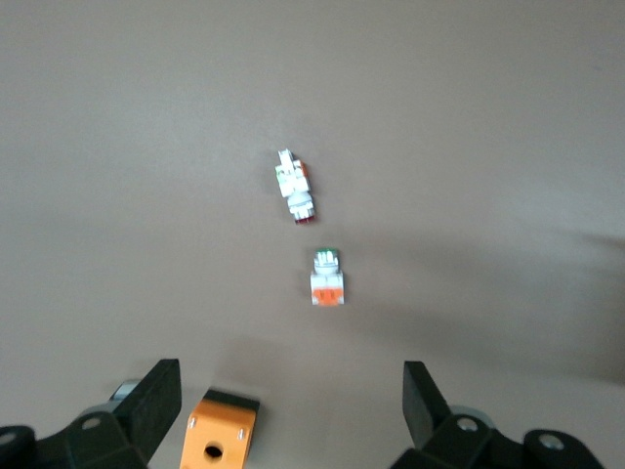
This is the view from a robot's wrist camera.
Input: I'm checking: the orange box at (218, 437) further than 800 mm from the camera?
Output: no
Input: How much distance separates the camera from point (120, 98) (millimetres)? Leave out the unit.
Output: 453
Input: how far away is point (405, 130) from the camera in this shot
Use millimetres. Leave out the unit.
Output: 438
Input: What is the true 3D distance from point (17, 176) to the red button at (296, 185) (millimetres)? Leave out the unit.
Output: 357
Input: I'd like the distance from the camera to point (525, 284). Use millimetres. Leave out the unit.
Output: 450
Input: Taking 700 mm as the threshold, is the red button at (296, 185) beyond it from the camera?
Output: no
